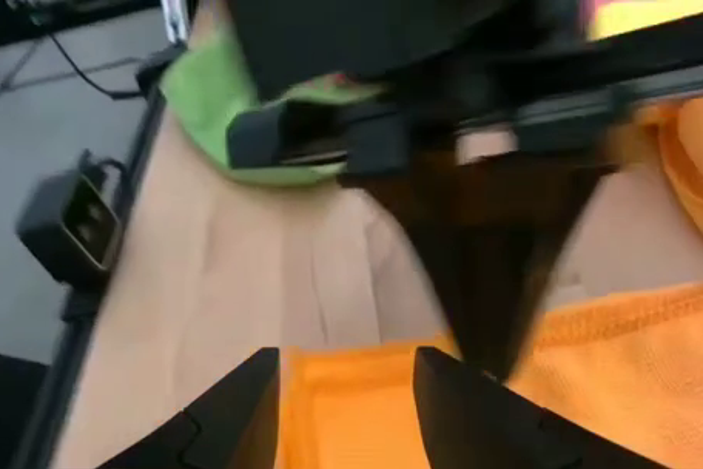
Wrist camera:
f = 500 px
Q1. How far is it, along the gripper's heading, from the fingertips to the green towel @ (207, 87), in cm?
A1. 30.8

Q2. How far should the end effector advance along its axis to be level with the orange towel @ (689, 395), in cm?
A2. 6.1

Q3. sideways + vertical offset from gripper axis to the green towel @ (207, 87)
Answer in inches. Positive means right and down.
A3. (-3.4, -2.3)

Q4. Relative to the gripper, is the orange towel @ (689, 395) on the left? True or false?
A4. False.

